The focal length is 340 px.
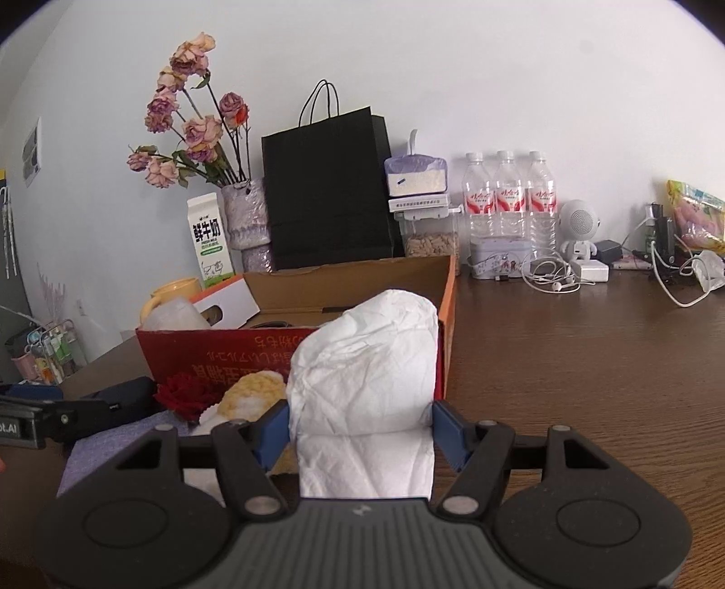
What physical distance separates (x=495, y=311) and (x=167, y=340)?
0.384 m

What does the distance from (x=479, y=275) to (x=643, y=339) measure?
30.7cm

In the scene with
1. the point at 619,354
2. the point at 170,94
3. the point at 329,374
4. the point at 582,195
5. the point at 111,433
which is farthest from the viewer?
the point at 582,195

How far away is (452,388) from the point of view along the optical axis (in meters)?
0.270

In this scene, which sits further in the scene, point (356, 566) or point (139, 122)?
point (139, 122)

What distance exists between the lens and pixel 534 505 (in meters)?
0.051

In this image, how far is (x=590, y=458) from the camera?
6.7cm

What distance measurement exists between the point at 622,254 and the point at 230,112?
31.66 inches

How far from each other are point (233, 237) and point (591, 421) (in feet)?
2.331

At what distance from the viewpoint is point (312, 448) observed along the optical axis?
0.127m

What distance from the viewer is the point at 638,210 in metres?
0.502

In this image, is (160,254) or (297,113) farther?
(160,254)

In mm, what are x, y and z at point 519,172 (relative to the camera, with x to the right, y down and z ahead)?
(297, -295, 546)

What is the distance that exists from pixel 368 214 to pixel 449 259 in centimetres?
23.3

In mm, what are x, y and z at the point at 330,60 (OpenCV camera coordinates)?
(-74, -590, 573)

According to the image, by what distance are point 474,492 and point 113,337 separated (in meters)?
1.642

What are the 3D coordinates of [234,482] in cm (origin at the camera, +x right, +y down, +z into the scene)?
(-2.7, 3.3, 6.2)

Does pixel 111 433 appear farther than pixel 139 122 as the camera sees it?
No

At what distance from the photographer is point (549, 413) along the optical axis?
0.707ft

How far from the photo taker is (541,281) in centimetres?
48.4

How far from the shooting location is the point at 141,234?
93.6 cm

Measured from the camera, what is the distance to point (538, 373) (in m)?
0.265

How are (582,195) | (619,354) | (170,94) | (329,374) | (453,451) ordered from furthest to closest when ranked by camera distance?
1. (582,195)
2. (170,94)
3. (619,354)
4. (329,374)
5. (453,451)
